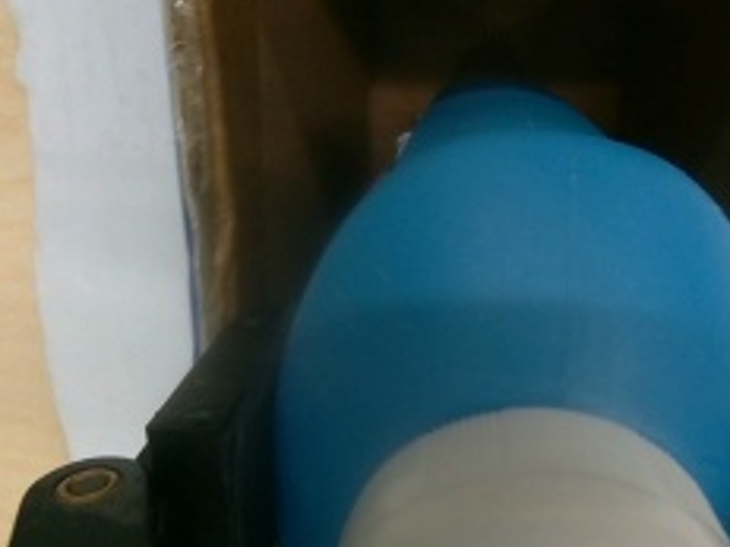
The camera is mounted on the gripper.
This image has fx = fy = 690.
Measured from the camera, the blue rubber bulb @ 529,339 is 66 mm away.
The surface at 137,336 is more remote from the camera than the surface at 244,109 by 185 mm.
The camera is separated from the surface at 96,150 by 276 mm.
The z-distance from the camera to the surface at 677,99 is 172 mm.
